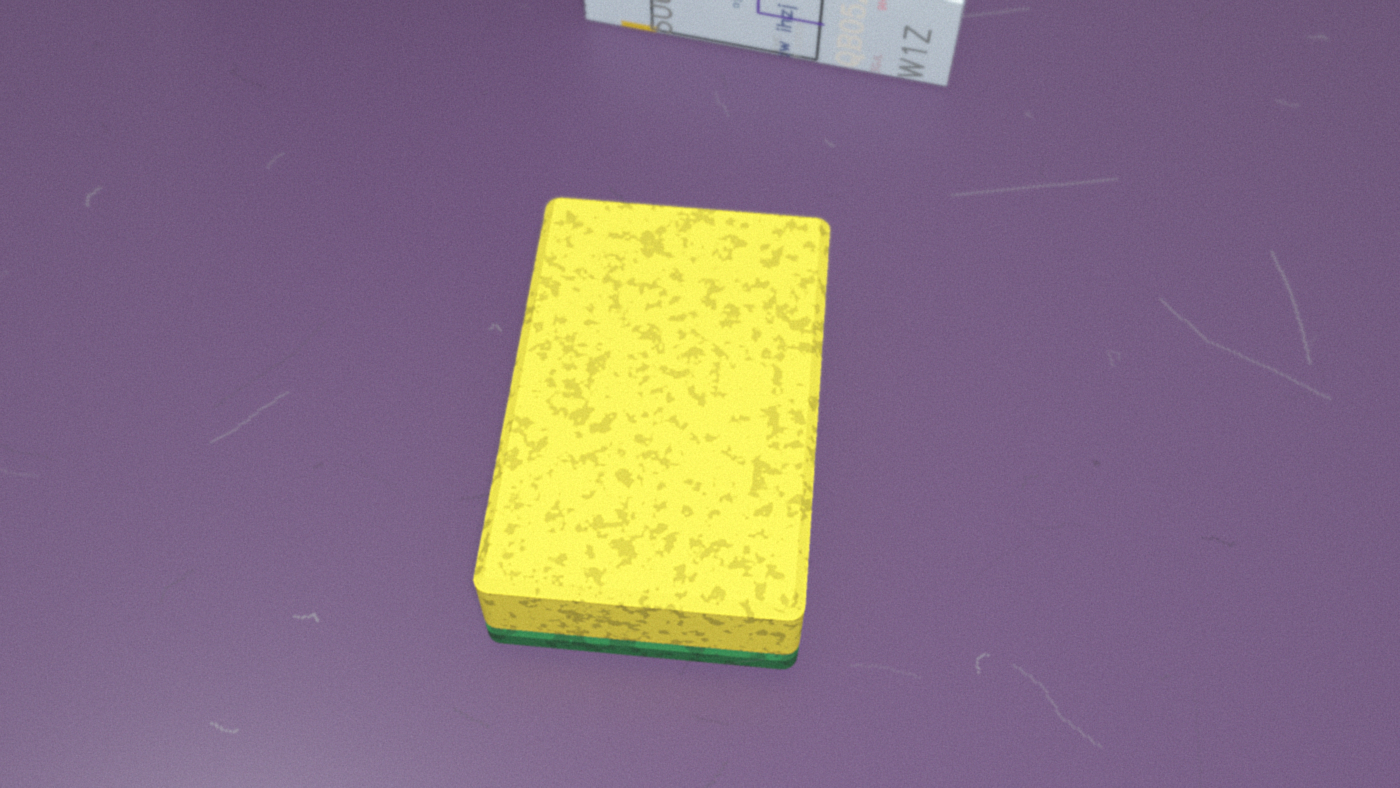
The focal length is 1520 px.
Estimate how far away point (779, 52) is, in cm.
36.0
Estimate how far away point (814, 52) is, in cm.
35.7
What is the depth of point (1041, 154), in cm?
34.5
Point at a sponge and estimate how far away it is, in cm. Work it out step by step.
Position in the image: (660, 437)
Edges: (633, 655), (674, 207)
Apparent size = sqrt((674 - 633)^2 + (655 - 207)^2) = 450 px
Real size: about 8.9 cm
Distance = focal length * real size / apparent size = 1520 * 8.9 / 450 = 30.1 cm
